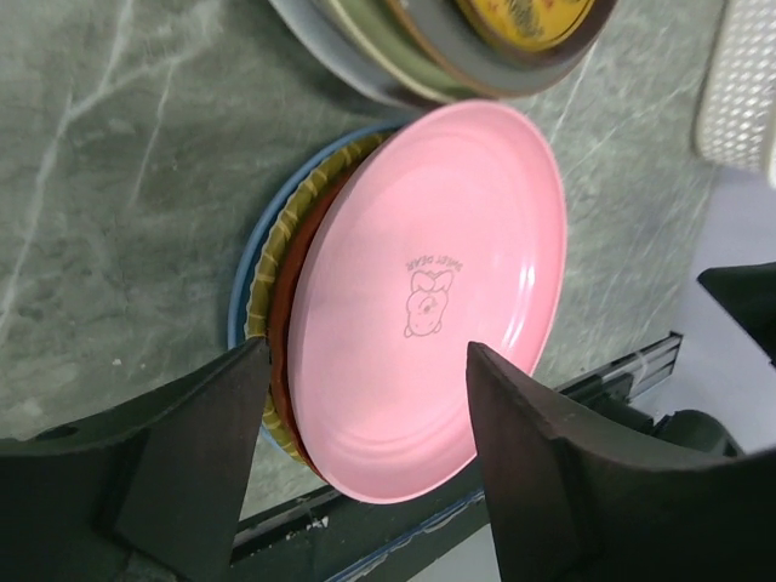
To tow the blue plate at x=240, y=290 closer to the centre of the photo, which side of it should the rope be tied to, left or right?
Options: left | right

right

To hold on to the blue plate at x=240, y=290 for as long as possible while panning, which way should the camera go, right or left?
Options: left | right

left

